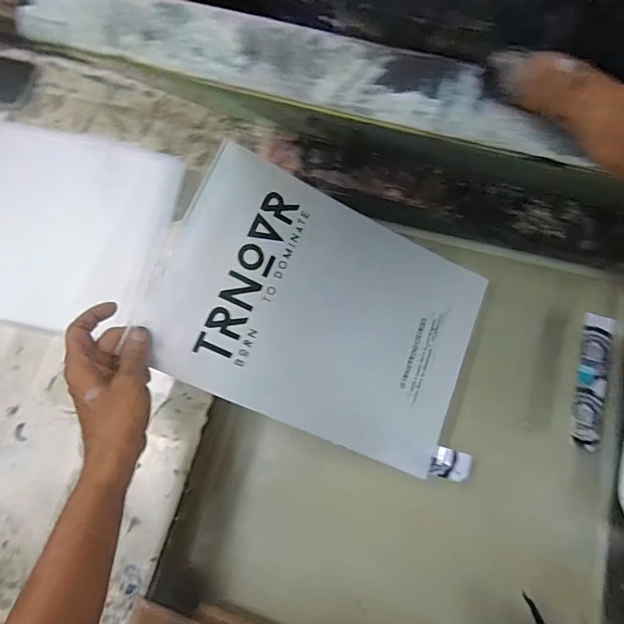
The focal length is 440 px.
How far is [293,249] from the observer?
0.478 m

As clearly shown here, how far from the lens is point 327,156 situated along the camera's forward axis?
59.0cm

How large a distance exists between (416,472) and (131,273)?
415mm

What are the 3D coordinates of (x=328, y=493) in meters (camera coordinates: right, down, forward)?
(0.021, 0.227, 0.549)

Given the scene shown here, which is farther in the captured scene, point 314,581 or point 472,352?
point 472,352

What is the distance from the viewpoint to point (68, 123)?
625 mm

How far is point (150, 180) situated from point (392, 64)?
18.57 inches

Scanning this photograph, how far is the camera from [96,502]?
35.3cm

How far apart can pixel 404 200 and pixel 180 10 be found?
422 mm

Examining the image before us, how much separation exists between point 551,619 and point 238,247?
0.510m

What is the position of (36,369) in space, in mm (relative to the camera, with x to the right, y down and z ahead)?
(-337, 70, 537)

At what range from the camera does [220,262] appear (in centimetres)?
45.4

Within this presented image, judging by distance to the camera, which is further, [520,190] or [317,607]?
[520,190]

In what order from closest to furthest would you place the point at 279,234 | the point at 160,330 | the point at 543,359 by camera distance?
the point at 160,330, the point at 279,234, the point at 543,359

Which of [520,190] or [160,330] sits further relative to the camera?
[520,190]

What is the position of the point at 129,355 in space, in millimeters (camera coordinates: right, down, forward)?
(-167, 40, 403)

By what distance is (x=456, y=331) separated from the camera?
51.6cm

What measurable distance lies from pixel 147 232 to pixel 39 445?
11.27 inches

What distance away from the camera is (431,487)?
0.530m

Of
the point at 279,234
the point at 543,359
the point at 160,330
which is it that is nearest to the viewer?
the point at 160,330

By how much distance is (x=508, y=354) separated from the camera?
563 millimetres

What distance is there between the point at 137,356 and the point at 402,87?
324 millimetres

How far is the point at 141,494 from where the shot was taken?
0.496 metres
